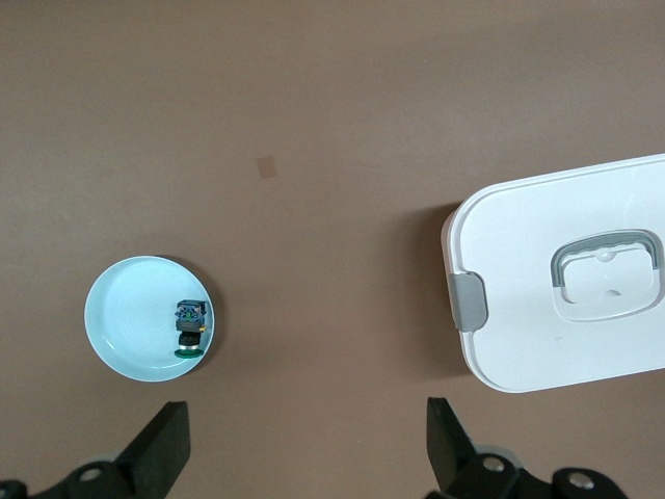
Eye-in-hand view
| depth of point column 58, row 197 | 566mm. |
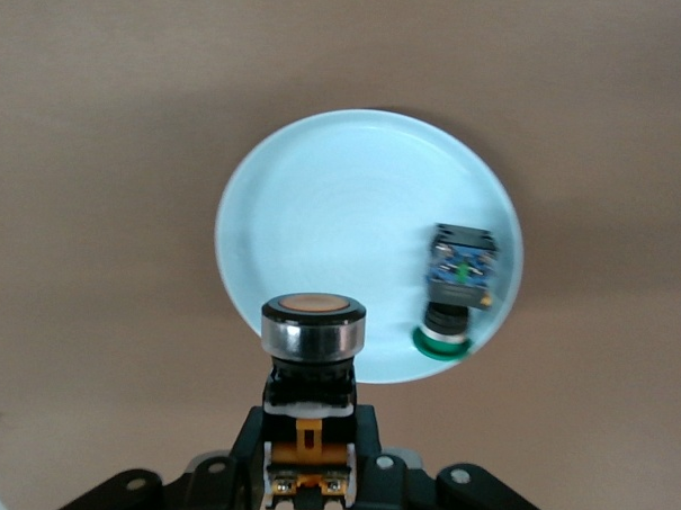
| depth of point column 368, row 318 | 296mm. |
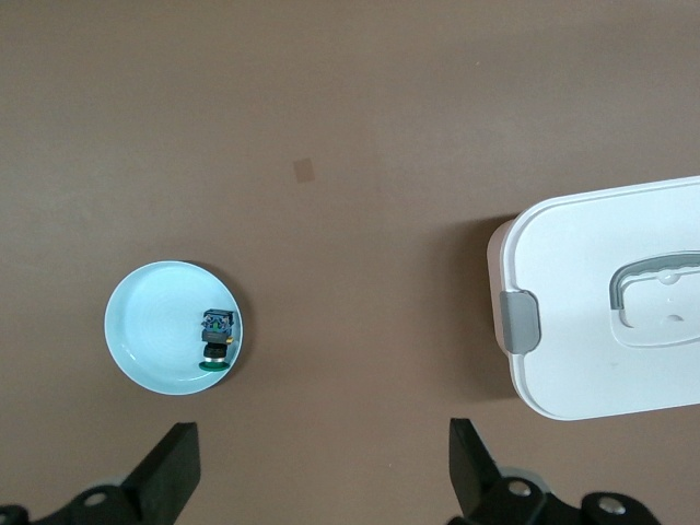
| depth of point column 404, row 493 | 614mm. |
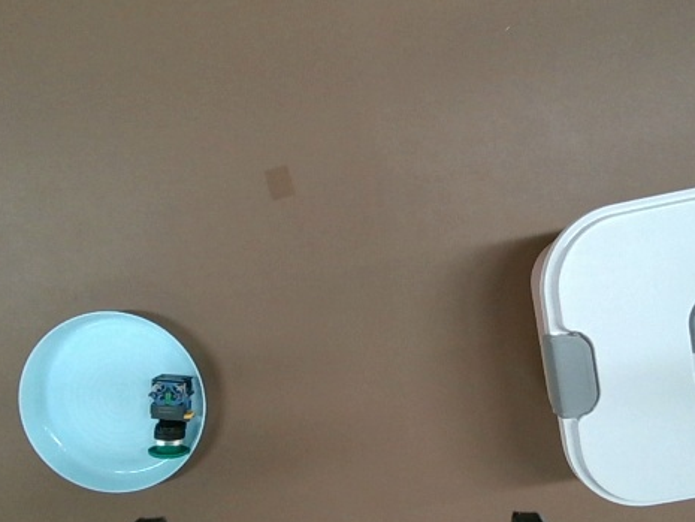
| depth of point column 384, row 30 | 571mm. |
